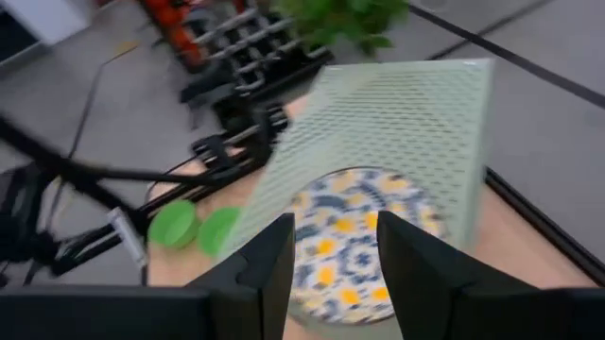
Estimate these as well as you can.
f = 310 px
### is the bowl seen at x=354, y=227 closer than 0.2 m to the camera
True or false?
False

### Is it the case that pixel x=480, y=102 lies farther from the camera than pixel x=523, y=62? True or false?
False

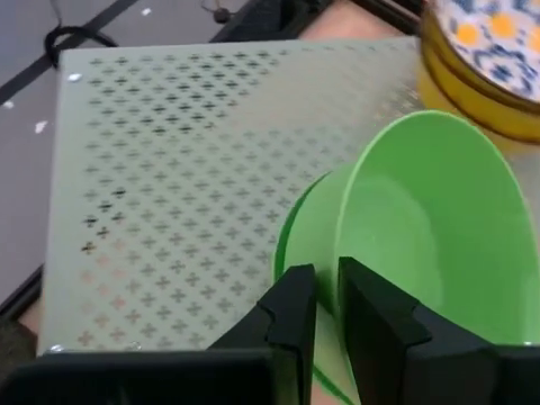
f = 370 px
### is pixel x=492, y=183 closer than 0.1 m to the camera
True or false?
False

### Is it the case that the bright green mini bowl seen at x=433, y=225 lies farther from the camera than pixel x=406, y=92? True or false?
False

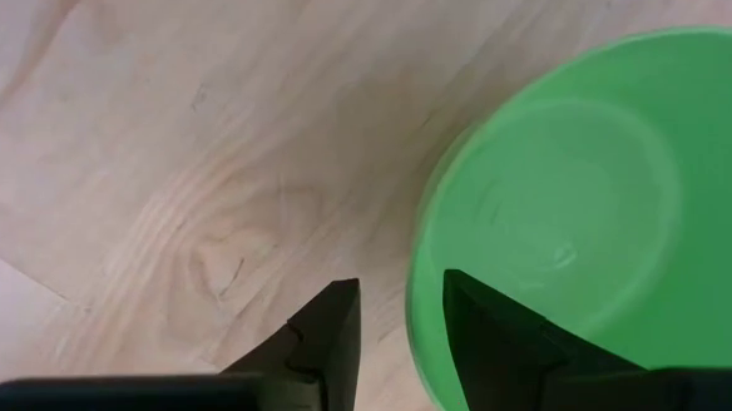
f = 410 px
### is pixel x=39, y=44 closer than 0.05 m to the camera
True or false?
False

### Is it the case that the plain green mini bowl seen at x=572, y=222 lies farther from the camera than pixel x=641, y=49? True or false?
True

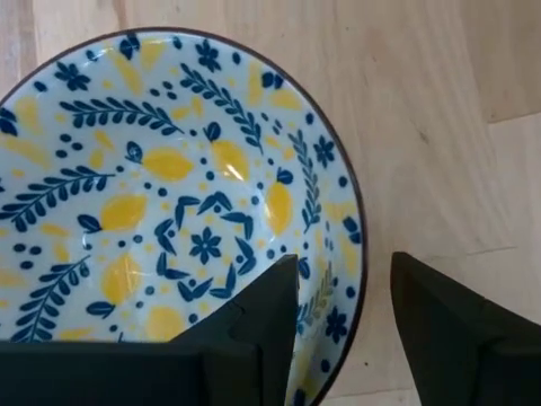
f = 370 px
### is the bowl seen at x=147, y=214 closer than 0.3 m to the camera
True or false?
True

